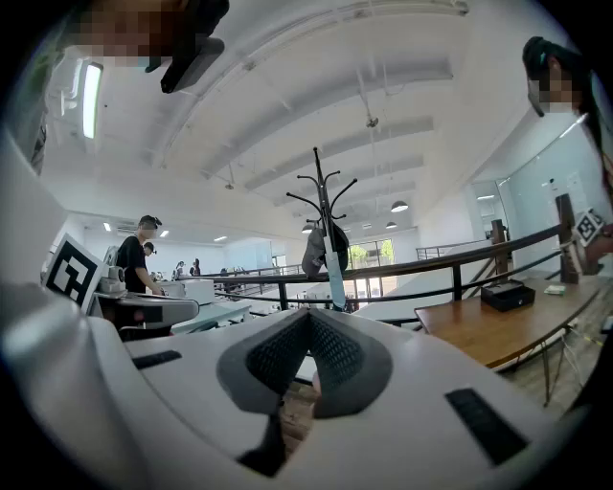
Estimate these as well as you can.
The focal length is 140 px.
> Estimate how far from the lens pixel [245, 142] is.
about 2.7 m
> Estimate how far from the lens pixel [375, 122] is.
about 1.7 m
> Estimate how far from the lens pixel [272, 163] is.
about 3.6 m
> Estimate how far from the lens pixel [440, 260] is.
about 0.8 m
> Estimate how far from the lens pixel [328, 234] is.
about 0.8 m
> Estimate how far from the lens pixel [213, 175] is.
about 3.5 m
